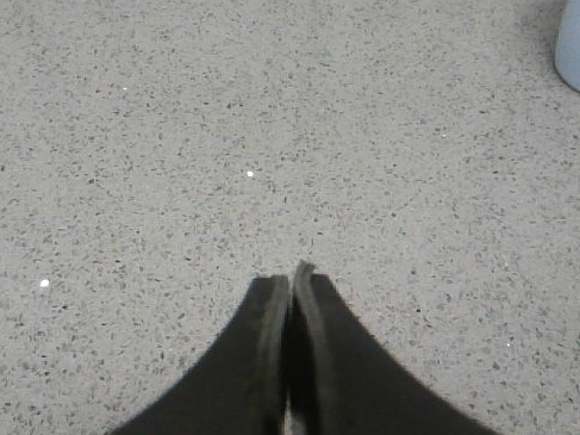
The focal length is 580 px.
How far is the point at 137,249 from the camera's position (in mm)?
292

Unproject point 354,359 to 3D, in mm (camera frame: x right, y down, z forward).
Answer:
(9, 20, 86)

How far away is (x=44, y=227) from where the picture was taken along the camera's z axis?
297 mm

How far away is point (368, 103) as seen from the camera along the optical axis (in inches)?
13.64

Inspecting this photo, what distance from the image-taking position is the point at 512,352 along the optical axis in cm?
27.2

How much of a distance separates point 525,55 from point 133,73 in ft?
0.814

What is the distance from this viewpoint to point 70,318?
10.77 inches

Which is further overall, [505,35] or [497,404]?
[505,35]

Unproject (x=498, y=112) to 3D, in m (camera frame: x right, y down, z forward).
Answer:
(0.124, -0.062, 0.346)

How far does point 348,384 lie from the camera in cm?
7.9

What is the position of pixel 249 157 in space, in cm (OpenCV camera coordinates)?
(-2.3, -3.3, 32.3)

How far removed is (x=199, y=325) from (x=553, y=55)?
0.917ft

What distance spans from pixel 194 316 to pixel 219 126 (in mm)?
114

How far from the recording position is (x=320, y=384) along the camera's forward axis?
80 millimetres

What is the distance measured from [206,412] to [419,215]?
25.0 cm

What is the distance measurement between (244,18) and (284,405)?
1.067ft

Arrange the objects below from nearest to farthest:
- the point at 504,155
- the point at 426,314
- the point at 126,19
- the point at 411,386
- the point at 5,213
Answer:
the point at 411,386
the point at 426,314
the point at 5,213
the point at 504,155
the point at 126,19

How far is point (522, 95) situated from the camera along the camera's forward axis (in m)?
0.353

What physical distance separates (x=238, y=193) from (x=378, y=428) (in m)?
0.248

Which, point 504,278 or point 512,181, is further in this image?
point 512,181

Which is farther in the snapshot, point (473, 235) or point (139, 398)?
point (473, 235)

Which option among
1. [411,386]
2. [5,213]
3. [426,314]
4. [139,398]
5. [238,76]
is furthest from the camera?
[238,76]

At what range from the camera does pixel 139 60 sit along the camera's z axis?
1.180ft
